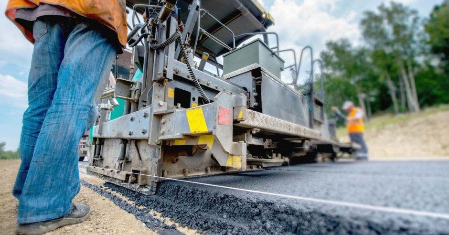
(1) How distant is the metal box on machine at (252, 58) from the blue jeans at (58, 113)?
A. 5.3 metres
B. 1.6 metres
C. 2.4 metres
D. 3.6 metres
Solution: B. 1.6 metres
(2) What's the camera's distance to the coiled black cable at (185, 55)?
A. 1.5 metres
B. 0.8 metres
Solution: A. 1.5 metres
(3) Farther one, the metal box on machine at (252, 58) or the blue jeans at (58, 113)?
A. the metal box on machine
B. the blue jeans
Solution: A. the metal box on machine
